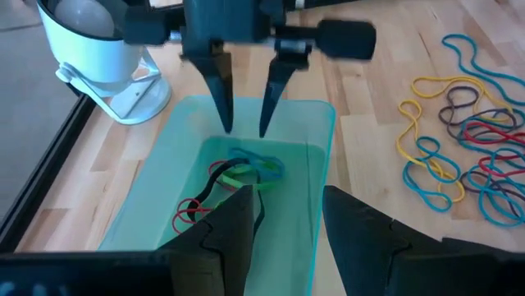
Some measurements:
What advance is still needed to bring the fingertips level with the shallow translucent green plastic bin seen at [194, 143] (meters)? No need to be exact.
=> 0.24m.
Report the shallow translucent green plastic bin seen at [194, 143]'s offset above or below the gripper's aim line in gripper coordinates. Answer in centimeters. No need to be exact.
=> 6cm down.
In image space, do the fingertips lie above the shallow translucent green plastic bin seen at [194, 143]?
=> No.
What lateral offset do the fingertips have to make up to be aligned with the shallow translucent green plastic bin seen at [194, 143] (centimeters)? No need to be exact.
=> 10cm left.
